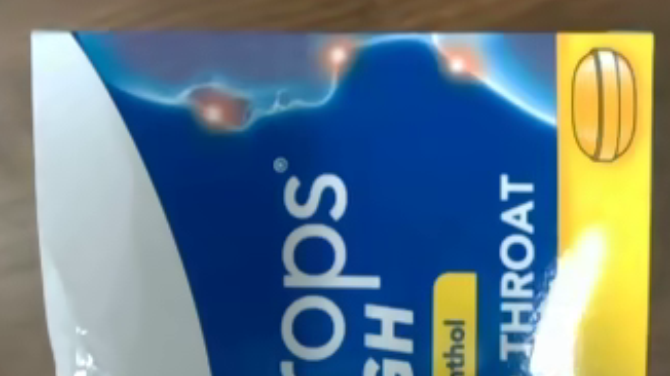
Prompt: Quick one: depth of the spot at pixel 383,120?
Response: 7.9 centimetres

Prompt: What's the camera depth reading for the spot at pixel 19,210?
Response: 19.3 centimetres

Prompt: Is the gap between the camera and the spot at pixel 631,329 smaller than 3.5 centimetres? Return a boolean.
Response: false

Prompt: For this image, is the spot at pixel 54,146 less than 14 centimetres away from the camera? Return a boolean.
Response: true

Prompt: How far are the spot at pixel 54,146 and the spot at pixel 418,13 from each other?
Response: 10.7 centimetres

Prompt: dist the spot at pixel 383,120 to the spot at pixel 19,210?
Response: 14.8 centimetres

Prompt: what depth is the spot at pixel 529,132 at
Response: 7.8 centimetres

